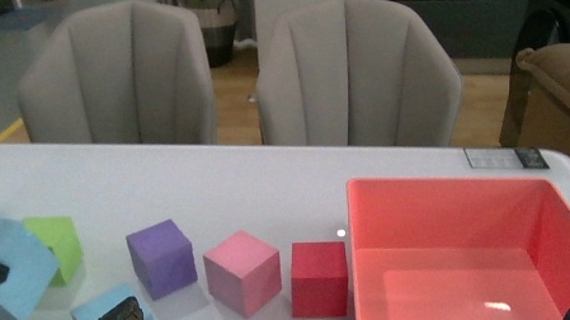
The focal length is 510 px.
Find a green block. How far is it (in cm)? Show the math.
Location: (57, 233)
Endpoints: (46, 218), (72, 274)
Size in pixels = √((72 − 46)² + (274 − 218)²) = 62 px
Real size ≈ 7.5 cm
Distance = focal length × real size / size in pixels = 510 × 7.5 / 62 = 61.7 cm
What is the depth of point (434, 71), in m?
1.019
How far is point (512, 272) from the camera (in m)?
0.620
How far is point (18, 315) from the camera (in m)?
0.455
